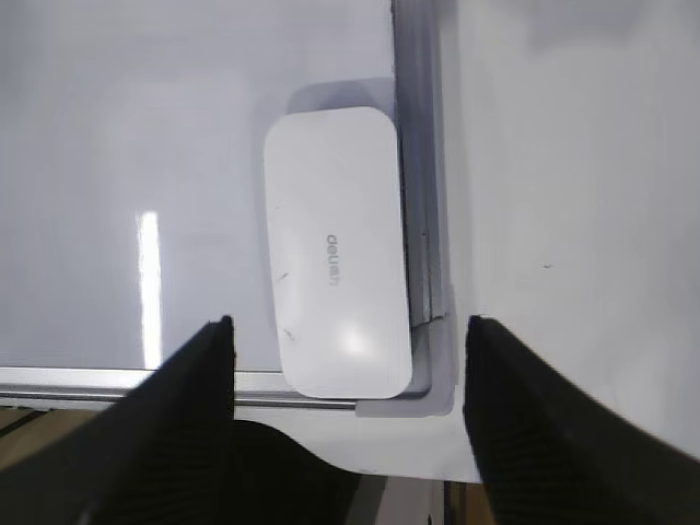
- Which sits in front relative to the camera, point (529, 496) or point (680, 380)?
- Point (529, 496)
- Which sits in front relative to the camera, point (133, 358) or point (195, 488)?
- Point (195, 488)
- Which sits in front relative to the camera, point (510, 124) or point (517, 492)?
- Point (517, 492)
